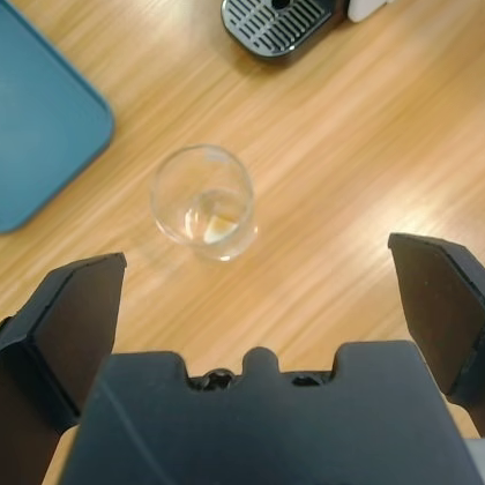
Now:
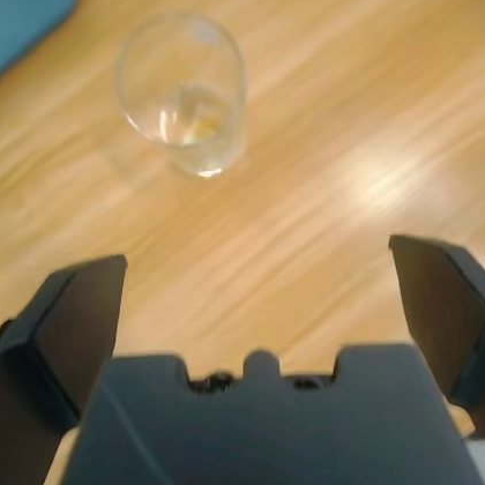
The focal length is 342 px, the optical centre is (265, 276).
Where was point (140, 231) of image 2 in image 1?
[172, 312]
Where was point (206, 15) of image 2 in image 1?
[217, 132]
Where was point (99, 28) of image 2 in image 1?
[133, 151]
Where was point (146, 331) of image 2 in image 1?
hidden
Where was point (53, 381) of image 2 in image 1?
on the gripper
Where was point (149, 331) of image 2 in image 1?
hidden
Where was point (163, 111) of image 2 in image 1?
[187, 212]
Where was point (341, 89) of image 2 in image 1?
[334, 177]
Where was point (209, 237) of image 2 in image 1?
[232, 312]
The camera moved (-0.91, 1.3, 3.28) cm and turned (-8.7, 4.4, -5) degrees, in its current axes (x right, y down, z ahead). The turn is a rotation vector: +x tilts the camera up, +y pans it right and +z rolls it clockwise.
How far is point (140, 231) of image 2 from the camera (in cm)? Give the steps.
Same point in image 1: (172, 312)
Lens distortion: small
With the camera's turn undone = (172, 312) rotated by (8.7, -4.4, 5) degrees = (143, 251)
Shift in y = 251 − 231 = 20 px
Pixels from centre = 251 − 276 = -25 px
Depth = (focal length × move down − pixels from centre × move ahead) ÷ shift = (342 × 1.3 − (-25) × 3.28) ÷ 20 = (444.6 − (-82)) ÷ 20 = 526.6 ÷ 20 = 26.3 cm
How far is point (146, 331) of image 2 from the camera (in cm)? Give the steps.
Same point in image 1: hidden, so can't triangulate
Estimated depth ≈ 27.7 cm
